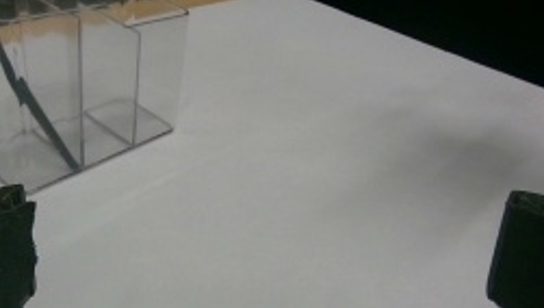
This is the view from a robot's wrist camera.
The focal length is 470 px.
Looking at this photo, what's the depth of the surface at 161,100?
31.4 centimetres from the camera.
The surface at 293,220 is how far from the camera?
Depth: 28.9 centimetres.
What's the z-distance of the surface at 157,14 from the camera?
Roughly 31.2 centimetres from the viewpoint.
Is the surface at 391,298 nearer the camera than the surface at 222,183, or is it the reverse?
The surface at 391,298 is in front.
